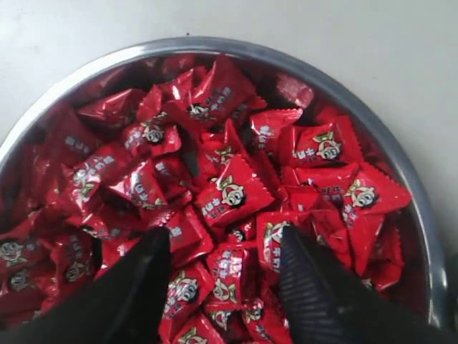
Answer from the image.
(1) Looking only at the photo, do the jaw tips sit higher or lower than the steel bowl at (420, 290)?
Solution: Higher.
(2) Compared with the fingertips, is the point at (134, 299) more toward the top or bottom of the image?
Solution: Bottom.
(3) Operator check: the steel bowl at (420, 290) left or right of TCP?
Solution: Right.
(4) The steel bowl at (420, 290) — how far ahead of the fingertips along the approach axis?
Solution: 1.0 inches.
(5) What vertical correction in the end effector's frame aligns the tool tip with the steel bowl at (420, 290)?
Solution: 1.6 inches down.
